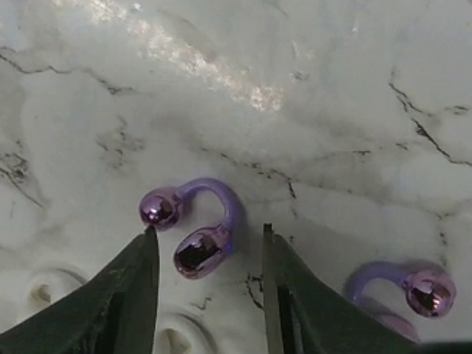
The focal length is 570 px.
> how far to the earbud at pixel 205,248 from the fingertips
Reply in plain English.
From the end effector fingertips to the earbud at pixel 205,248 it is 0.010 metres.
